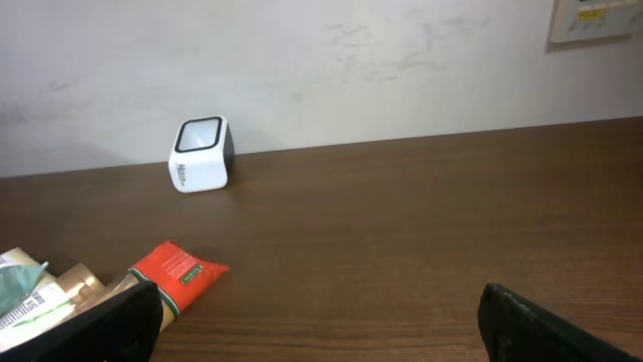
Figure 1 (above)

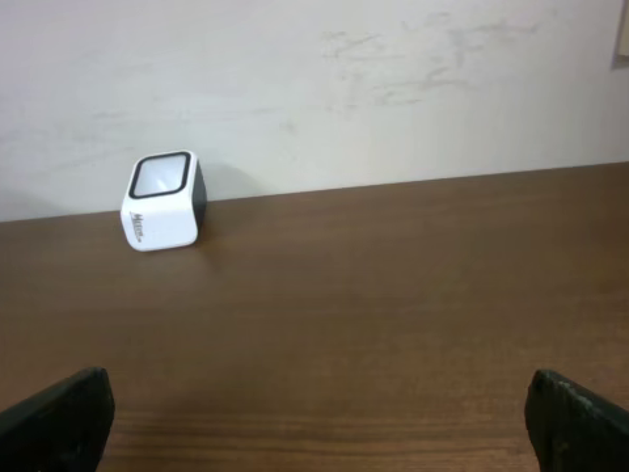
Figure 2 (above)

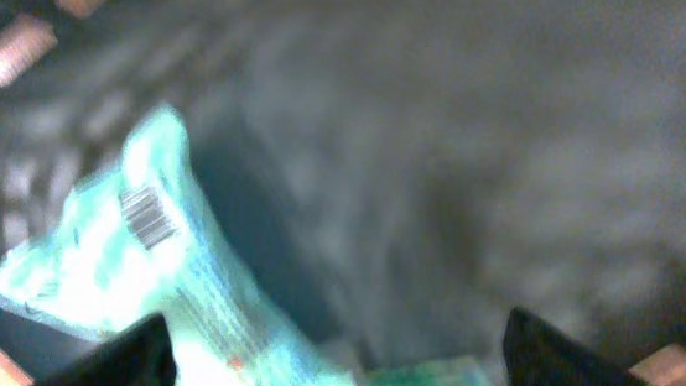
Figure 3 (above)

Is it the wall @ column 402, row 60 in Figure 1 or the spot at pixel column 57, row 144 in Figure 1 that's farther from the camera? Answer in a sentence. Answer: That's the spot at pixel column 57, row 144 in Figure 1.
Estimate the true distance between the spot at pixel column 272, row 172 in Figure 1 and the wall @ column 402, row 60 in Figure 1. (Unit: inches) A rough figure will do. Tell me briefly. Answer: Around 11 inches, point to point.
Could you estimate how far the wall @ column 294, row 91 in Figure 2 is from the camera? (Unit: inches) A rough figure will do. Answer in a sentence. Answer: I'd say 22 inches.
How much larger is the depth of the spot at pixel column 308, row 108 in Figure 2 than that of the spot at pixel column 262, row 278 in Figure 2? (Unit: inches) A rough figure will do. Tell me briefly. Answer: by 5 inches
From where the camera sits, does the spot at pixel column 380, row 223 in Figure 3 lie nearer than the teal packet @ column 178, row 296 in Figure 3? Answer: No.
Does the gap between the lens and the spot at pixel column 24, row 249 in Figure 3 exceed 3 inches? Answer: Yes.
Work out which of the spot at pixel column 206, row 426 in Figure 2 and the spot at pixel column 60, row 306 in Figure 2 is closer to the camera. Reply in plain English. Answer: Going with the spot at pixel column 206, row 426 in Figure 2.
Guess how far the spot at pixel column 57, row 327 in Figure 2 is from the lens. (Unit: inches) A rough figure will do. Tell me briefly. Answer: Estimated at 17 inches.
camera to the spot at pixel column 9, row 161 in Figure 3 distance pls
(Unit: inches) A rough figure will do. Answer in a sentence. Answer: The spot at pixel column 9, row 161 in Figure 3 sits about 6 inches away.
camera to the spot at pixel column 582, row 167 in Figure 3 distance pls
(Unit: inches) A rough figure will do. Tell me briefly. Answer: Roughly 6 inches.
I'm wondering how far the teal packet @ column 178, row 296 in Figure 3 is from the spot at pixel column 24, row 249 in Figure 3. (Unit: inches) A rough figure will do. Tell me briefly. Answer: Best guess: 3 inches.
